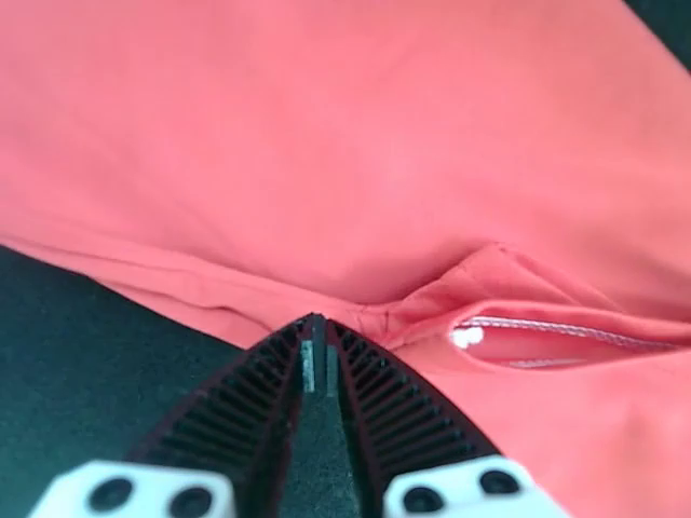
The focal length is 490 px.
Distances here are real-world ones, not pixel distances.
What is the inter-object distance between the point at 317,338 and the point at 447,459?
0.048 meters

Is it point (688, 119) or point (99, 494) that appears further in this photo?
point (688, 119)

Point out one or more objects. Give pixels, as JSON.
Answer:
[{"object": "red shirt", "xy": [356, 141]}]

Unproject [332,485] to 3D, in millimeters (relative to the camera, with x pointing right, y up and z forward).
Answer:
(-3, -96, 202)

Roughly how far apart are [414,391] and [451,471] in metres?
0.021

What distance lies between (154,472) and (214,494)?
0.011 meters

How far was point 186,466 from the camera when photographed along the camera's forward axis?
8.1cm

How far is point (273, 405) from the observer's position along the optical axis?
0.097m

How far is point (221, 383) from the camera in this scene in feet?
0.331

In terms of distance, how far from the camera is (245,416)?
0.093 m

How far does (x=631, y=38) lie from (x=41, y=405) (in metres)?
0.239

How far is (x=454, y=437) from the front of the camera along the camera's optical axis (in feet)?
0.290

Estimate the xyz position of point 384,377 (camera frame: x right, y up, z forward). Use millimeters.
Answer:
(10, -27, 104)

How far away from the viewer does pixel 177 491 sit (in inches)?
2.89

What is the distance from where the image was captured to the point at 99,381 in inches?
7.47

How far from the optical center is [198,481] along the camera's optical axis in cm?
7.6
